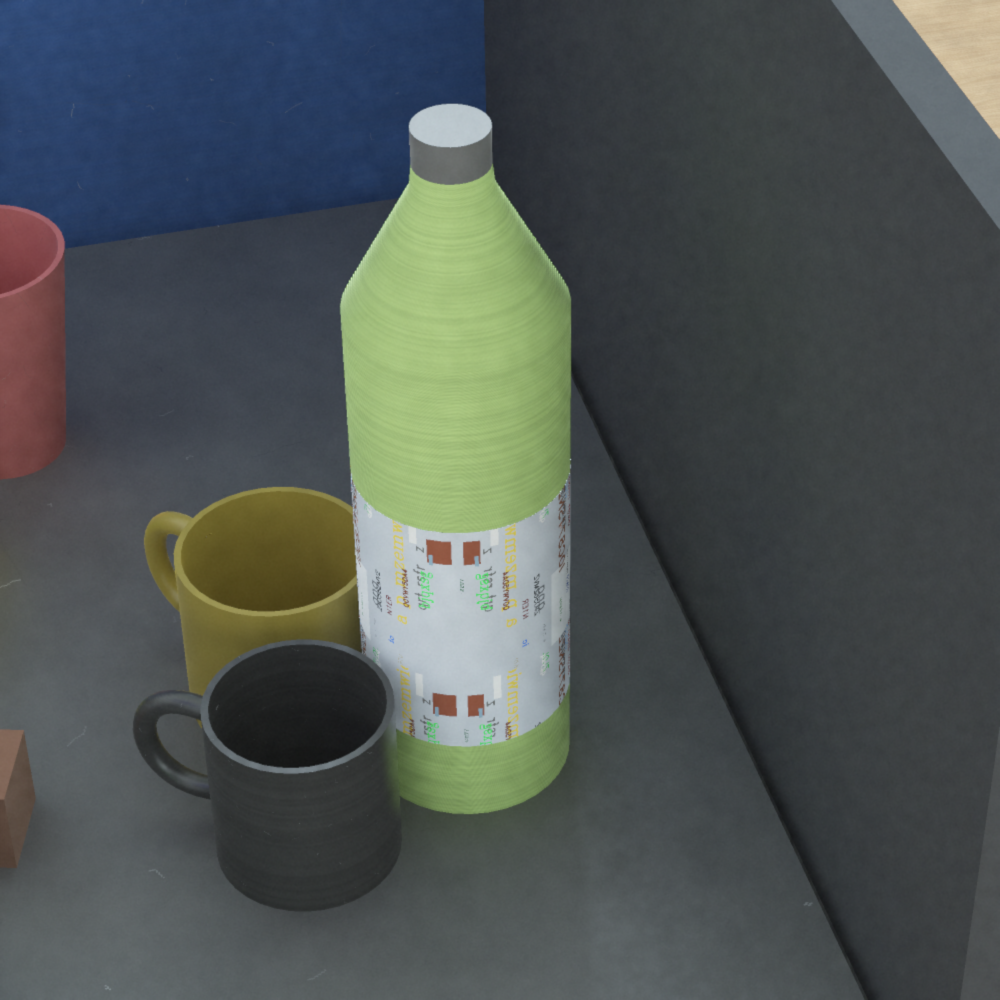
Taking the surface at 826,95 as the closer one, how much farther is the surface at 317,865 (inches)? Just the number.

5.6

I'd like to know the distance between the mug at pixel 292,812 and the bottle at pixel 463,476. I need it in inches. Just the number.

6.0

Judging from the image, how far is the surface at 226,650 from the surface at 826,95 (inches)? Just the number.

14.3

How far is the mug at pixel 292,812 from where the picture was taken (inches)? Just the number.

41.3

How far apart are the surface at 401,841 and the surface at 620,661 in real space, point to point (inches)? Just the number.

5.7

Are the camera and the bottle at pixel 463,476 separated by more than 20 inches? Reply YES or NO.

YES.

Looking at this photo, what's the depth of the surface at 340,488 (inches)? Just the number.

51.2

